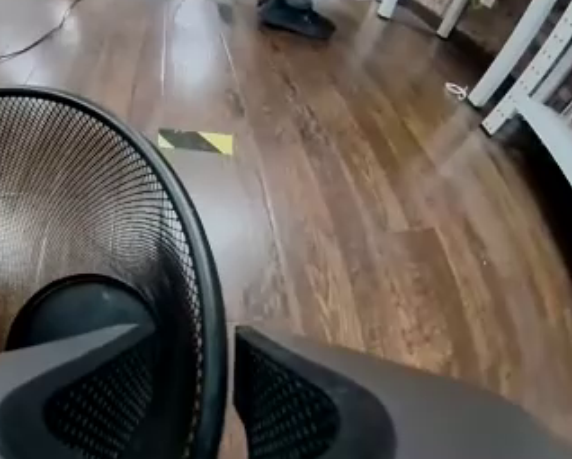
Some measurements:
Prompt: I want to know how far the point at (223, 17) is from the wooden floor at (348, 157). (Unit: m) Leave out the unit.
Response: 0.653

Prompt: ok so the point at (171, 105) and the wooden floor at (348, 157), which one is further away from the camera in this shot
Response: wooden floor at (348, 157)

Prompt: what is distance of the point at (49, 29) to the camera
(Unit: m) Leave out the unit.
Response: 0.468

